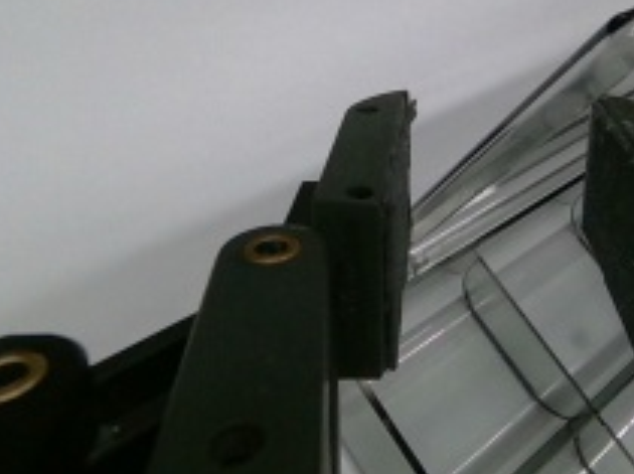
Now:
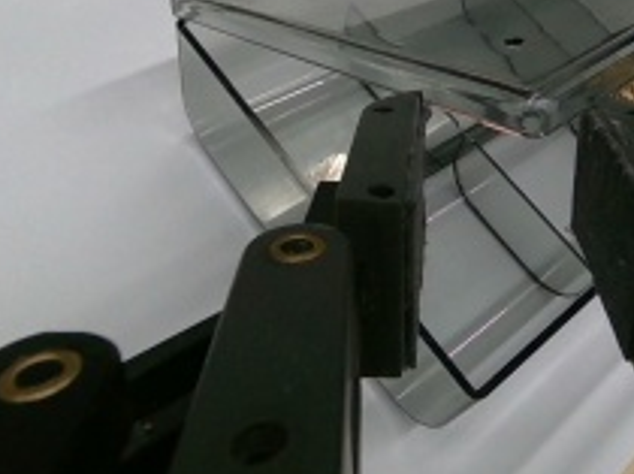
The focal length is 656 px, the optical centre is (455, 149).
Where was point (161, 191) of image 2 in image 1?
hidden
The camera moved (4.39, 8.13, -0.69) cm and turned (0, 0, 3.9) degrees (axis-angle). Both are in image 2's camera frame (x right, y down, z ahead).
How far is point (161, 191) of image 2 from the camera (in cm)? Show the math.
Same point in image 1: hidden, so can't triangulate
Depth ≈ 19.1 cm
